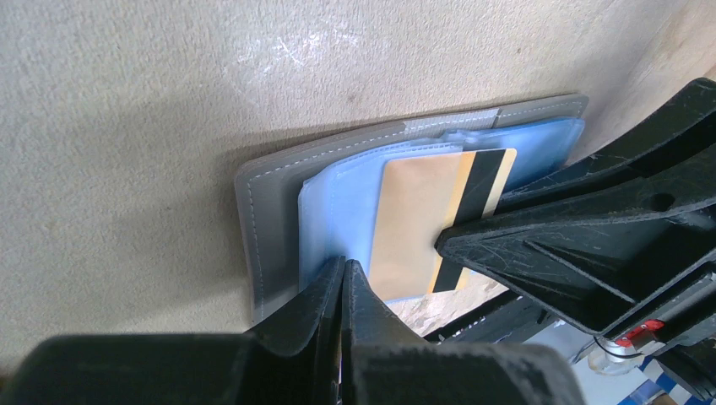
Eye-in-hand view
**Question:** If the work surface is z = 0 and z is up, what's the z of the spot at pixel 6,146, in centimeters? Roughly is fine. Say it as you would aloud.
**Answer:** Zero centimetres

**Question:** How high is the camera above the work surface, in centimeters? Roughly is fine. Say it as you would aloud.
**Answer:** Nine centimetres

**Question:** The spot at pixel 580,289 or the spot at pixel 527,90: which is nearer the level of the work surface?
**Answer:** The spot at pixel 527,90

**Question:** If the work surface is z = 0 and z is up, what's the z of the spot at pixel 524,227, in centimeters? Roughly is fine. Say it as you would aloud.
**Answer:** Three centimetres

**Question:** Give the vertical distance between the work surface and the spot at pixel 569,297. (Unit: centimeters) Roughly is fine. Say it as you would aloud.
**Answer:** Six centimetres

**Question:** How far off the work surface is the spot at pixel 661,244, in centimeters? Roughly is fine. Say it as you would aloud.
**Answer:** Seven centimetres

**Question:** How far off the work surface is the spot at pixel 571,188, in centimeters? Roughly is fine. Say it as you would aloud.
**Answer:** Three centimetres

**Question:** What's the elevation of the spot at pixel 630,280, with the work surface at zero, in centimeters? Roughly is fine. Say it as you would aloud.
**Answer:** Seven centimetres

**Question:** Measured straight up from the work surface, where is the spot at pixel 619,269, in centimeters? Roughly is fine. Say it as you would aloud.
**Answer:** Six centimetres

